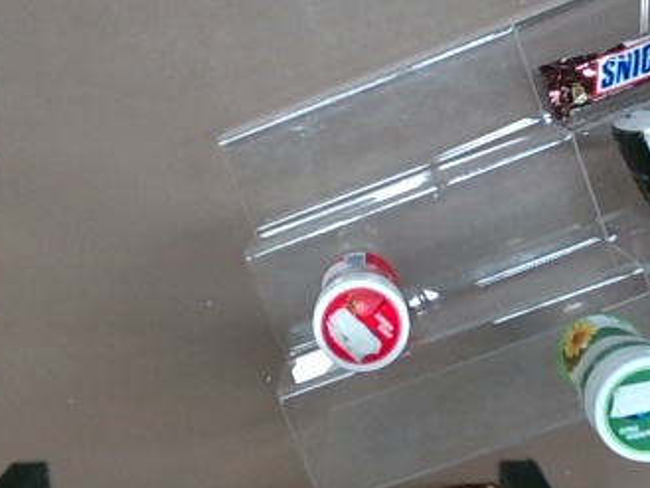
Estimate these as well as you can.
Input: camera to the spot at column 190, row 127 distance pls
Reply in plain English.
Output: Looking through the camera, the spot at column 190, row 127 is about 56.6 centimeters away.
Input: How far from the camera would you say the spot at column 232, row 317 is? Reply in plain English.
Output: In this image, the depth of the spot at column 232, row 317 is roughly 59.3 centimeters.
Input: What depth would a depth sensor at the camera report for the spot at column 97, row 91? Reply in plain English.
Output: Relative to the camera, the spot at column 97, row 91 sits at a depth of 56.7 centimeters.
